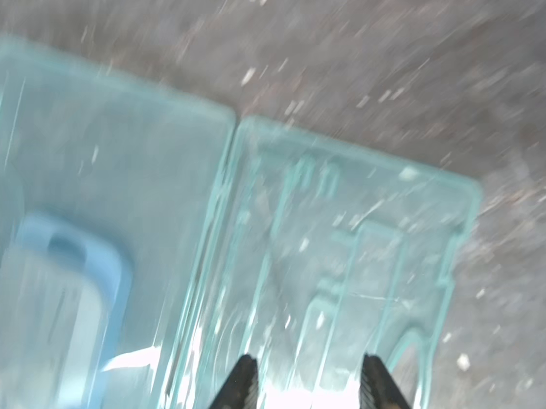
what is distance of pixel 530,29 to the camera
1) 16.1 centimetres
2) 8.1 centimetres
1
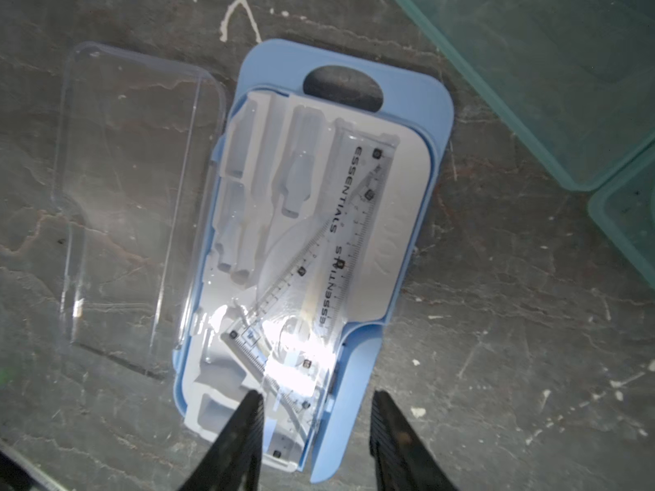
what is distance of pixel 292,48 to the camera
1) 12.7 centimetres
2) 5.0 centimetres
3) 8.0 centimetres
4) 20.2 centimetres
1
